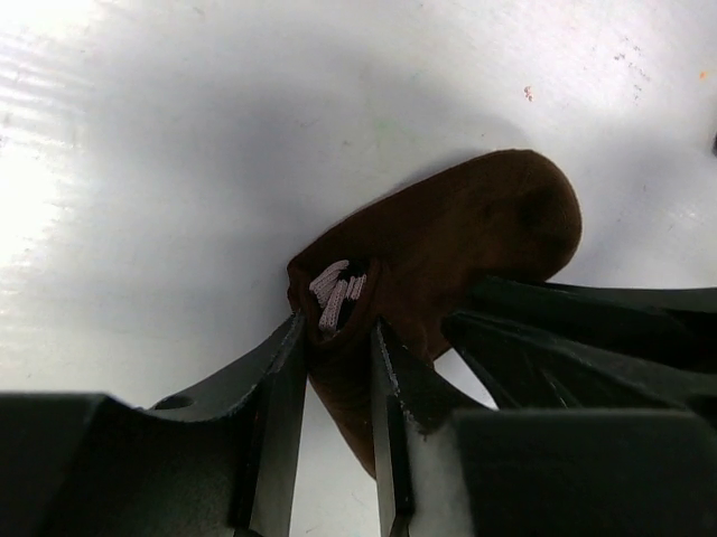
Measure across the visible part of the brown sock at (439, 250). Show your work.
Actual size ≈ 11.2 cm
Edge pixels: (315, 387), (530, 151)
Size in pixels = √((530 − 315)² + (387 − 151)²) = 319 px
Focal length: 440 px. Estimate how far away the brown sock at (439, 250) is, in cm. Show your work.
Depth = focal length × actual size / size in pixels = 440 × 11.2 / 319 = 15.4 cm
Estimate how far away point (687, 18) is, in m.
0.185
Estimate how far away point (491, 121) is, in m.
0.164
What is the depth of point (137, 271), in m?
0.132
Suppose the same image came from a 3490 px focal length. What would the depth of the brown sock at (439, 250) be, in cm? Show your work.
Depth = focal length × actual size / size in pixels = 3490 × 11.2 / 319 = 122.5 cm
